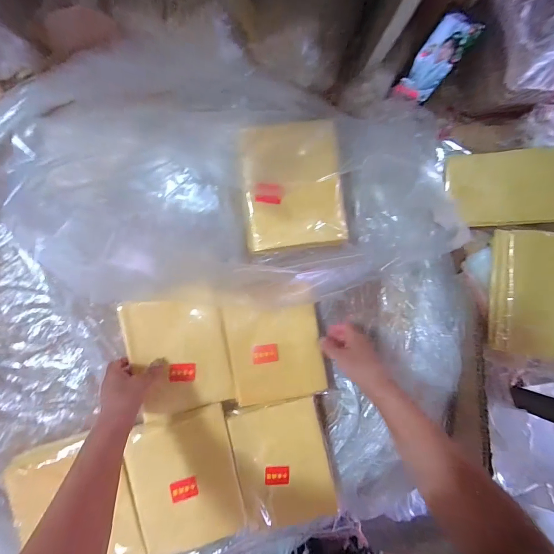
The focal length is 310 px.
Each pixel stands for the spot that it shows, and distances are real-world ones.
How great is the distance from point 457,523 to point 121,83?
752 millimetres

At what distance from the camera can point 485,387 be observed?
498 mm

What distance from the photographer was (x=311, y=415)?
53.4cm

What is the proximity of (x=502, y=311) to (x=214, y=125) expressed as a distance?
0.570 meters

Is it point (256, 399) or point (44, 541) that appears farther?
point (256, 399)

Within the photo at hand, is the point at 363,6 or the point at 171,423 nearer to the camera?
the point at 363,6

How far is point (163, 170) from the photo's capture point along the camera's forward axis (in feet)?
1.741

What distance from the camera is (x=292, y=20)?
1.585 feet

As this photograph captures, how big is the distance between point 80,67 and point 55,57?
0.107 ft

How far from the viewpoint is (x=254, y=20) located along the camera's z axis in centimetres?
48.7

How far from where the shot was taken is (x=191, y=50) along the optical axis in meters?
0.500

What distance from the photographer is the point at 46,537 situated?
28.9cm

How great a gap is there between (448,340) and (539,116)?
39.5 centimetres

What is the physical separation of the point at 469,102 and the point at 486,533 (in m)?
0.612

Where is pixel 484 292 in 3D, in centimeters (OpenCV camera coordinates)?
(34.9, 2.5, 52.2)

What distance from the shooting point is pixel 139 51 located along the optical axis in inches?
19.73

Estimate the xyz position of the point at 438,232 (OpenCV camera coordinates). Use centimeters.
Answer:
(28.5, -7.8, 54.7)

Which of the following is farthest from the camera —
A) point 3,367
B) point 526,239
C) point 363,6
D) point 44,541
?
point 526,239

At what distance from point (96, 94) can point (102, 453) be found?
53.4cm

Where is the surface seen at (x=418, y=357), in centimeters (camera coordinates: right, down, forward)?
(26.0, 14.8, 57.1)

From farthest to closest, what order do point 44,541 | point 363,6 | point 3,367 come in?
1. point 3,367
2. point 363,6
3. point 44,541

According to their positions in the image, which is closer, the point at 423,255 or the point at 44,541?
the point at 44,541

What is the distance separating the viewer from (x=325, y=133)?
0.479 meters
